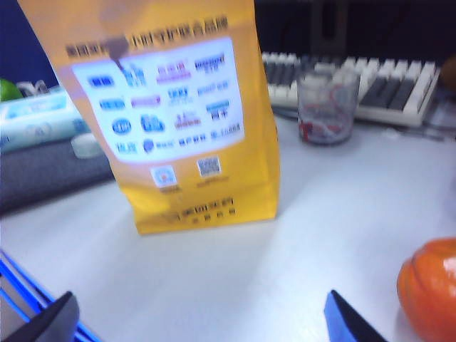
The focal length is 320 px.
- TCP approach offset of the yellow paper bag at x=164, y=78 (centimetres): 16.9
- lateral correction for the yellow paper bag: left
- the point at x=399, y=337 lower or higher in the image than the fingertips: lower
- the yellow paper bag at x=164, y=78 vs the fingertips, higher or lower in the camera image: higher
